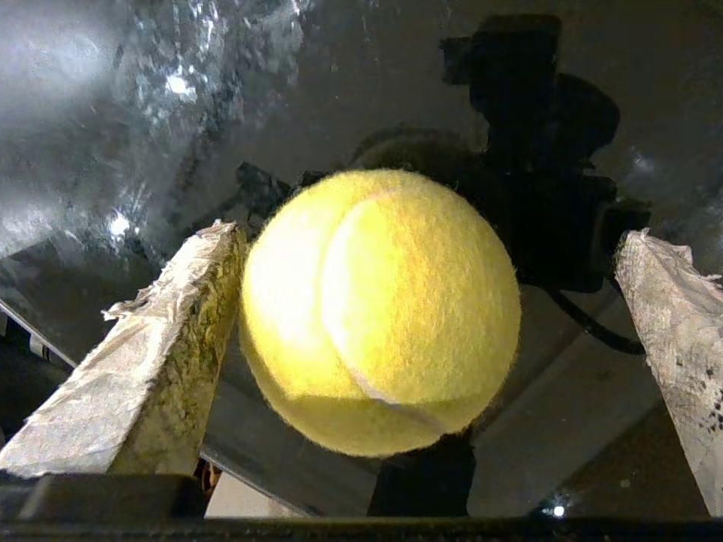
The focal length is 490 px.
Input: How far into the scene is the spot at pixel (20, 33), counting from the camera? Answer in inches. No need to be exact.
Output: roughly 6in
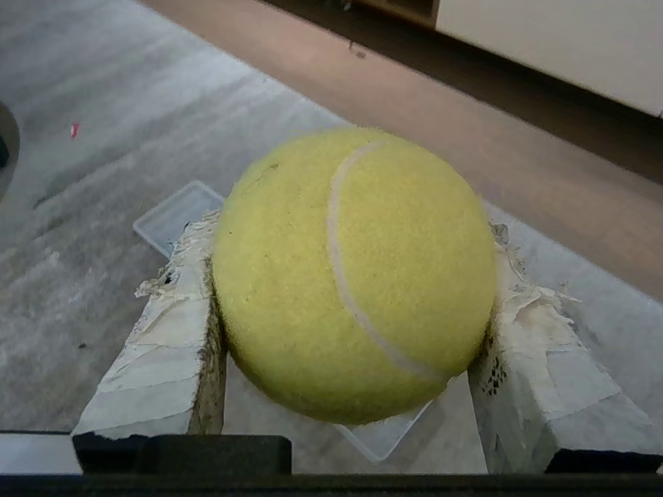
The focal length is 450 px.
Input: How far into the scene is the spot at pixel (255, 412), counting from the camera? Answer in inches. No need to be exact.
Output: roughly 28in
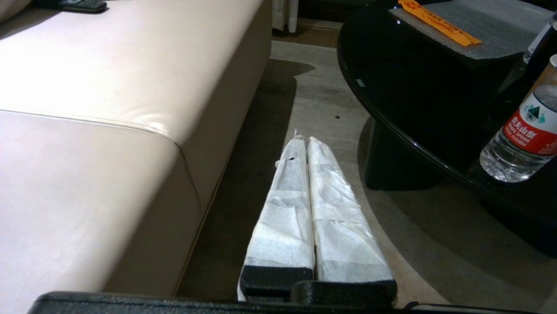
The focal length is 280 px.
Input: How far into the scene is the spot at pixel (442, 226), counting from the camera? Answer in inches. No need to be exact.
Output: roughly 33in
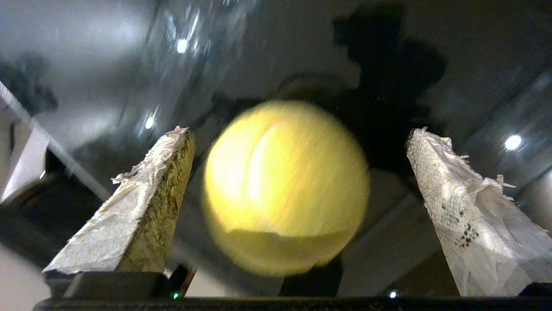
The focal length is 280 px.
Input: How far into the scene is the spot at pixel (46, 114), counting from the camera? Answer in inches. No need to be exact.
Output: roughly 8in
